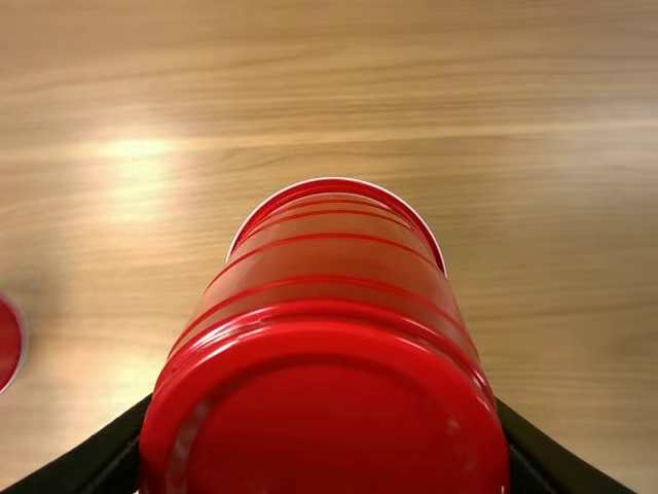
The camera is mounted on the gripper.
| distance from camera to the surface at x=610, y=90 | 0.337 metres |
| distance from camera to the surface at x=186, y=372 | 0.063 metres |
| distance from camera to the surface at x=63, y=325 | 0.313 metres |
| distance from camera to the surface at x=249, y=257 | 0.084 metres |
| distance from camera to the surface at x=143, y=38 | 0.354 metres |
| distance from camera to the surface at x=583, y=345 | 0.303 metres |
